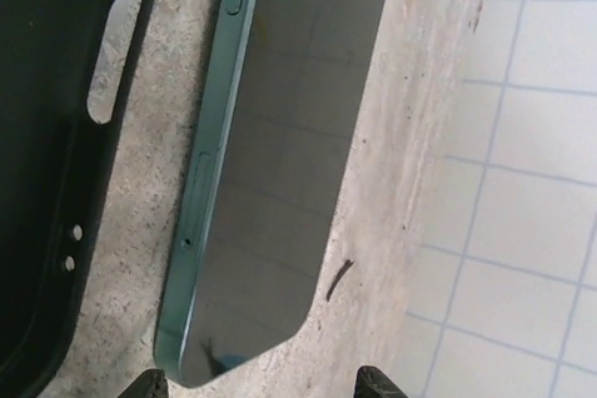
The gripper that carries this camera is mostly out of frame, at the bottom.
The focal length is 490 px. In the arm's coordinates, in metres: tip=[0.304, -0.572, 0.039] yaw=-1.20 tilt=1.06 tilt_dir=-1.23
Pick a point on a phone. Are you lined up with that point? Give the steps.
Phone: at (290, 45)
Spot straight below the gripper: (185, 362)
Gap right in the picture ≈ 0.047 m
Gap up in the picture ≈ 0.057 m
Picture right, in the arm's axes = (cos(yaw), sin(yaw)) = (cos(-1.20), sin(-1.20)) = (0.362, -0.932)
Picture up, in the arm's axes = (-sin(yaw), cos(yaw)) = (0.932, 0.362)
Move = gap right * picture right + gap up * picture up = 0.047 * (0.362, -0.932) + 0.057 * (0.932, 0.362) = (0.070, -0.023) m
Goal = tip + move = (0.304, -0.572) + (0.070, -0.023) = (0.374, -0.595) m
Length of the move = sqrt(0.070^2 + (-0.023)^2) = 0.074 m
Lined up (within 0.02 m)? 0.074 >= 0.02, so no
